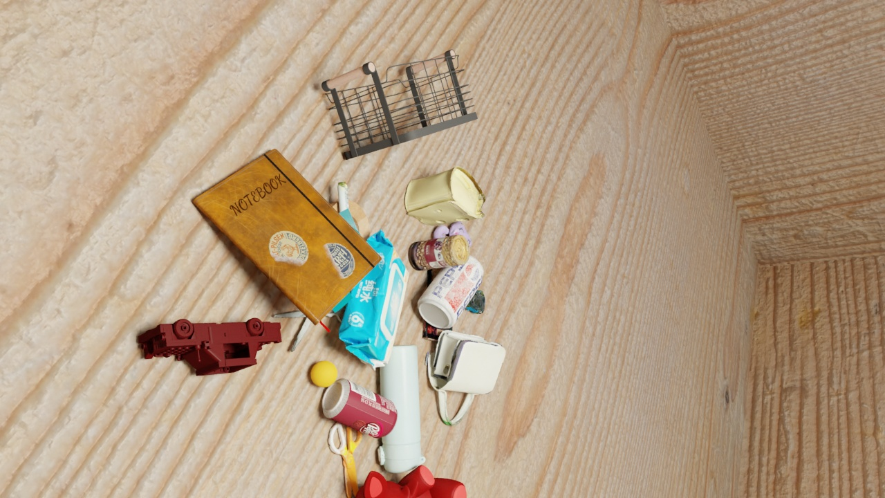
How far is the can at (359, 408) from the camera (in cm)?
99.2
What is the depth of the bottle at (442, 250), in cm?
116.5
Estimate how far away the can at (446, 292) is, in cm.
117.6
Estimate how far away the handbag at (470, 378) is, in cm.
121.3
